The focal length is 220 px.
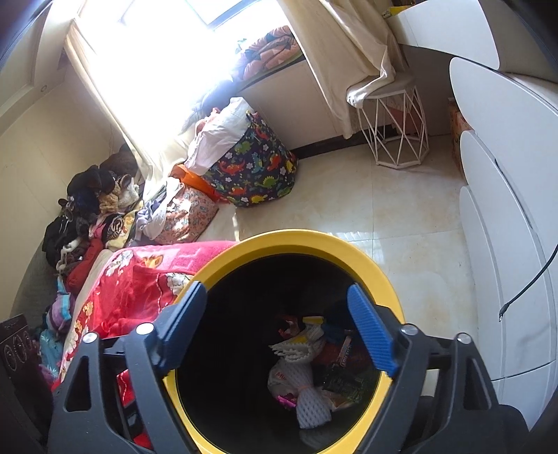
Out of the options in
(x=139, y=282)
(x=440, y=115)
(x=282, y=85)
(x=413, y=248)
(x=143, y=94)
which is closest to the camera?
(x=139, y=282)

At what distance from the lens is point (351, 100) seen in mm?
813

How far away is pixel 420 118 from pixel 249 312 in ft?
3.401

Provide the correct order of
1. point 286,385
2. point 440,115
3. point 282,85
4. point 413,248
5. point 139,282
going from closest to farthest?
point 286,385 < point 139,282 < point 413,248 < point 440,115 < point 282,85

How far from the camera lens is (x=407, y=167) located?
92.1 cm

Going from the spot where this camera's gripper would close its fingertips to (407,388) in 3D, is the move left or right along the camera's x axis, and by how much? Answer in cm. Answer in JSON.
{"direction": "right", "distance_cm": 3.8}

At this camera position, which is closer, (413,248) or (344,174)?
(413,248)

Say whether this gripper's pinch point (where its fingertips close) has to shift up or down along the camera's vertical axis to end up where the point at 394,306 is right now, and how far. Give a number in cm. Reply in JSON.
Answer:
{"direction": "down", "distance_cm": 2.1}

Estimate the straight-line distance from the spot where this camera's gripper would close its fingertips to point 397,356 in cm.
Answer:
8.2

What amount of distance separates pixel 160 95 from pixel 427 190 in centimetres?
221.6

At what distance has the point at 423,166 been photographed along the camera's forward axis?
34.13 inches

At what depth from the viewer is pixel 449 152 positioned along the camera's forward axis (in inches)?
31.89

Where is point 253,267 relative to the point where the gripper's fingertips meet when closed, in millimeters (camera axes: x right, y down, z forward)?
(-32, 12, 141)

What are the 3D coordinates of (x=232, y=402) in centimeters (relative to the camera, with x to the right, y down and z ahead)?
(-6.9, 26.2, 24.1)

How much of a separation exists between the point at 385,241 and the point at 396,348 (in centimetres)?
79.7

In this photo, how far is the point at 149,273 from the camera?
373mm

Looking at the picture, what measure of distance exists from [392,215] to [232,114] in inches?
37.30

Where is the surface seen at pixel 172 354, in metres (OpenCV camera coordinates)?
(-0.042, 0.050, 0.067)

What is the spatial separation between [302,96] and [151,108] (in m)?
1.284

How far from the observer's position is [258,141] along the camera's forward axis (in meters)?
1.112

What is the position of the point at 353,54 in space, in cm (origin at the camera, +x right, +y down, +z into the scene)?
(36.3, -83.7, 71.8)

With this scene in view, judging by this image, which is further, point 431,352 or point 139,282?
point 139,282

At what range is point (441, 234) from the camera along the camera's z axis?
0.630 m

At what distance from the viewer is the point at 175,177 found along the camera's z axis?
5.055ft

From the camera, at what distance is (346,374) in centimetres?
27.0

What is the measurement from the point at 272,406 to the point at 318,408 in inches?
4.25
